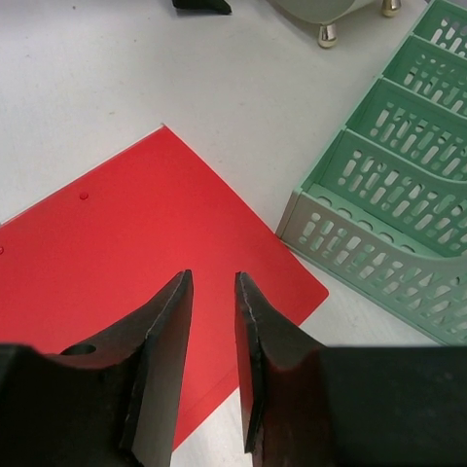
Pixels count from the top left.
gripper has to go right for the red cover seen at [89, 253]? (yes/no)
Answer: No.
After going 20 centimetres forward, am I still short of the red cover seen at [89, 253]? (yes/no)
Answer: No.
